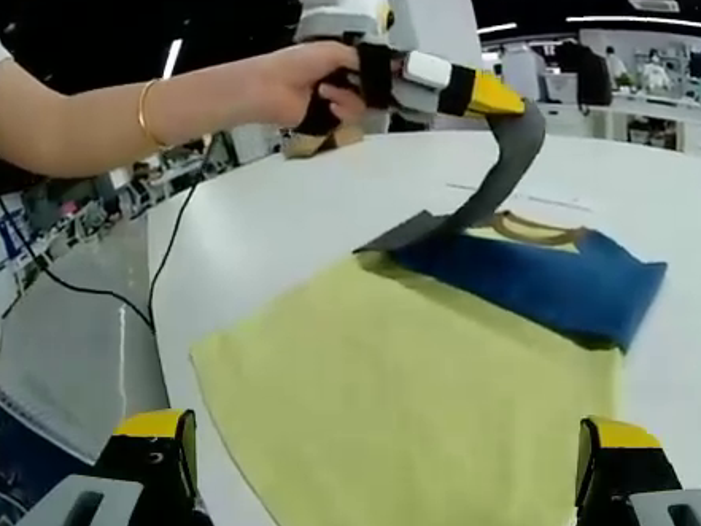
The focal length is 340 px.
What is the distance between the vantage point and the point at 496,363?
0.723 ft

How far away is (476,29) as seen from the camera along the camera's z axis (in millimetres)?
2790

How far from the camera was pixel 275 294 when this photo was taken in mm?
408

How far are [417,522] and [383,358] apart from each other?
13.8cm

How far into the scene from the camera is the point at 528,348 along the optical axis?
0.220m

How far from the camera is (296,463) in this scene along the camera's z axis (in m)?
0.197

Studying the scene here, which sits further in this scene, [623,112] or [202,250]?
[623,112]

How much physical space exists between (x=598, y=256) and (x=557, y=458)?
0.253 metres

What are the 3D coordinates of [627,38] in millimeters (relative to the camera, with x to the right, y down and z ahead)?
(4290, -3629, 3045)

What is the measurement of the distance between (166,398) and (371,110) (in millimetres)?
341

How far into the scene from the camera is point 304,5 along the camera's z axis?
20.8cm

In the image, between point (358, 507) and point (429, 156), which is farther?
point (429, 156)

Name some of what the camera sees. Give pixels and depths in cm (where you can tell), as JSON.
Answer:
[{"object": "yellow garment", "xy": [399, 406], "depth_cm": 21.8}, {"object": "cable", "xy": [97, 291]}]

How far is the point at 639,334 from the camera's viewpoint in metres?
0.189

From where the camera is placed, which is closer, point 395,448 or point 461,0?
point 395,448

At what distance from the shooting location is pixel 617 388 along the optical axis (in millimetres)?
160

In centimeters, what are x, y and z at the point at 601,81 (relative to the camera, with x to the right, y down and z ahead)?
(164.7, -123.0, 153.6)

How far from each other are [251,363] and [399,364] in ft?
0.468
